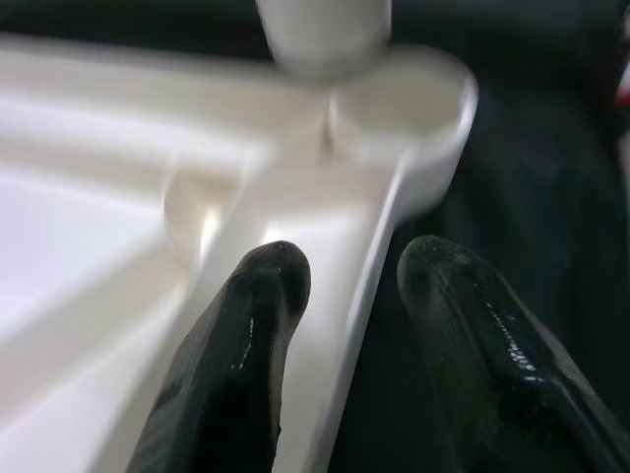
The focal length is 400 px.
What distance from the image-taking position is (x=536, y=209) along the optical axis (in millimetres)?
163

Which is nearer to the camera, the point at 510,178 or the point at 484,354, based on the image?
the point at 484,354

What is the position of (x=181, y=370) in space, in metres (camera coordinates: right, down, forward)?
(-0.021, 0.020, 0.060)

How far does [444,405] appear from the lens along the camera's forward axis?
2.84 inches

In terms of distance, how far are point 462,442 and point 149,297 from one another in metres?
0.121

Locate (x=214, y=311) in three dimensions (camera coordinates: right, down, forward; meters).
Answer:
(-0.019, 0.012, 0.068)

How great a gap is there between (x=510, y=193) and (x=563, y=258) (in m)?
0.035

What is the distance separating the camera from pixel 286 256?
0.088 meters

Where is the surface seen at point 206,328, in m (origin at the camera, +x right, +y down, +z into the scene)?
(-0.019, 0.015, 0.064)

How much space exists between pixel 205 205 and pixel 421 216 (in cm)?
9.0

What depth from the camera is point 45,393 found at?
13.6 centimetres

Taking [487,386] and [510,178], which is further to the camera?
[510,178]

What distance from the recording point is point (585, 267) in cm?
14.6

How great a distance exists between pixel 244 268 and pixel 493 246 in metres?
0.111

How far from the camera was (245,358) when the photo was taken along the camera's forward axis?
6.0 centimetres

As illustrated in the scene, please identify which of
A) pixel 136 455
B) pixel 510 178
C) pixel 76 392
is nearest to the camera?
pixel 136 455

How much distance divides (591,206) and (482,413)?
13.8cm

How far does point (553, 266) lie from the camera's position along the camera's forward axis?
0.484ft

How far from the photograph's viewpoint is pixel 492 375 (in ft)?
0.186

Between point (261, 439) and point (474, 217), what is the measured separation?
13.0 centimetres

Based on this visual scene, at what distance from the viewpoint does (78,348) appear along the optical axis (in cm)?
14.3

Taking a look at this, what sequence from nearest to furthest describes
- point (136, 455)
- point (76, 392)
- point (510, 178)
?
1. point (136, 455)
2. point (76, 392)
3. point (510, 178)
